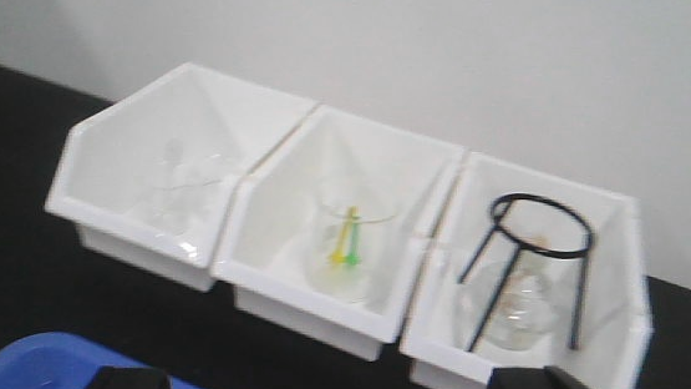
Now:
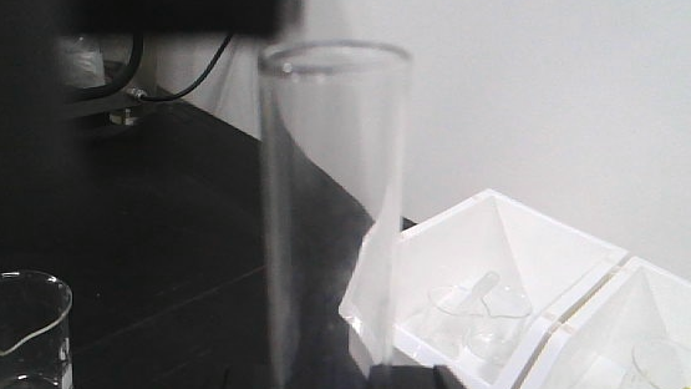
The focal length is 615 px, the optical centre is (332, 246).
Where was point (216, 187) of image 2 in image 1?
out of view
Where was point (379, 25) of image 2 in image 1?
out of view
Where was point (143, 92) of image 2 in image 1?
out of view
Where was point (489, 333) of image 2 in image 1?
[214, 201]
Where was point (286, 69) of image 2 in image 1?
out of view
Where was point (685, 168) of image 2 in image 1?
[352, 11]
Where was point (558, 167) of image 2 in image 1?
[250, 29]
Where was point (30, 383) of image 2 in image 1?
out of view
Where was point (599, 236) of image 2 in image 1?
[301, 90]
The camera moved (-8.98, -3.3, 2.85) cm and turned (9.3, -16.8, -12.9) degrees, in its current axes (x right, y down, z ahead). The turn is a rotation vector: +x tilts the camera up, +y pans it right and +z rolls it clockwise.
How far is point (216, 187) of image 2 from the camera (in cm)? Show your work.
Match in image 1: out of view, so can't triangulate
Depth ≈ 86.6 cm
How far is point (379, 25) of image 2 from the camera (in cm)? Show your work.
Match in image 1: out of view, so can't triangulate
Depth ≈ 77.3 cm
